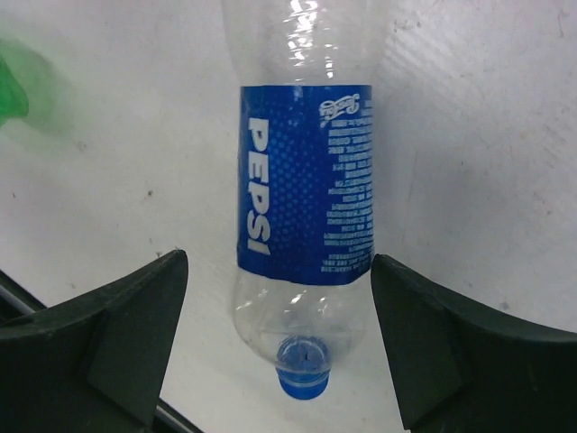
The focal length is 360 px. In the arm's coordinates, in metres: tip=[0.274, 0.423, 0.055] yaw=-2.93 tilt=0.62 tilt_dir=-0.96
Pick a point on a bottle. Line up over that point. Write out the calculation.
Bottle: pixel (303, 59)
Going straight down, the gripper lands at: (279, 259)
Offset right in the image ≈ -0.002 m
Offset up in the image ≈ 0.083 m
Image right, in the arm's axes = (cos(yaw), sin(yaw)) = (cos(-2.93), sin(-2.93)) = (-0.978, -0.210)
Image up, in the arm's axes = (-sin(yaw), cos(yaw)) = (0.210, -0.978)
Move = offset right * image right + offset up * image up = -0.002 * (-0.978, -0.210) + 0.083 * (0.210, -0.978) = (0.019, -0.081) m
New position = tip + move = (0.274, 0.423) + (0.019, -0.081) = (0.293, 0.342) m
Distance to move = sqrt(0.019^2 + (-0.081)^2) = 0.083 m
Lined up before the move (within 0.02 m)? 0.083 >= 0.02, so no
